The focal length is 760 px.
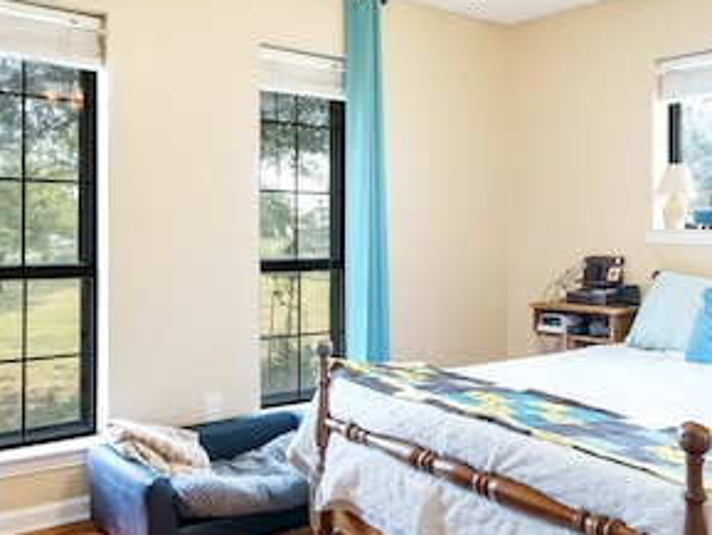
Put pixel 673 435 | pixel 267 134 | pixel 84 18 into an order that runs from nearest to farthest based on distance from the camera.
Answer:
pixel 673 435
pixel 84 18
pixel 267 134

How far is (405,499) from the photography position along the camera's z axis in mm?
2419

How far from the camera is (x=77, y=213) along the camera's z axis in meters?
3.51

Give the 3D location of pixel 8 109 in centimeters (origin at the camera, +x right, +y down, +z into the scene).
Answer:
(-147, -68, 333)

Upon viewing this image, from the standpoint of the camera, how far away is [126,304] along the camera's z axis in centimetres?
350

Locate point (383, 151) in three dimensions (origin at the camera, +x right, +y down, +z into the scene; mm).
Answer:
(155, -639, 4129)

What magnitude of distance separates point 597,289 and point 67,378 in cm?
266

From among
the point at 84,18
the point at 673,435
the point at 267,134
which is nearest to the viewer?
the point at 673,435

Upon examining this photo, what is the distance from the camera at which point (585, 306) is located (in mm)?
4043

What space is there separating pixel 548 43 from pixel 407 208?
1.37 m

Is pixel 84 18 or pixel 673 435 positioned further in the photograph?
pixel 84 18

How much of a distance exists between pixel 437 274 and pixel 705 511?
302cm

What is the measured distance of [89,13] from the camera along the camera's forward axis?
3350 mm

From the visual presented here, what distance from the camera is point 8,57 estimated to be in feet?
10.7

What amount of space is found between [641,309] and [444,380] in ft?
5.02

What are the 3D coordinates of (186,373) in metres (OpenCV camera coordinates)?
(-0.79, 0.49, 3.68)

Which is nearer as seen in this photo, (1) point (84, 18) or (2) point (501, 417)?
(2) point (501, 417)

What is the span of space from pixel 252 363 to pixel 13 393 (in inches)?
41.9

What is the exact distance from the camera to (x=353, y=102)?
159 inches

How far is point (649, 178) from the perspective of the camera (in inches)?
158

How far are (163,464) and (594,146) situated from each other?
2826mm

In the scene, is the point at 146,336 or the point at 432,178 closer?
the point at 146,336

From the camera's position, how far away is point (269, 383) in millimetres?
4125
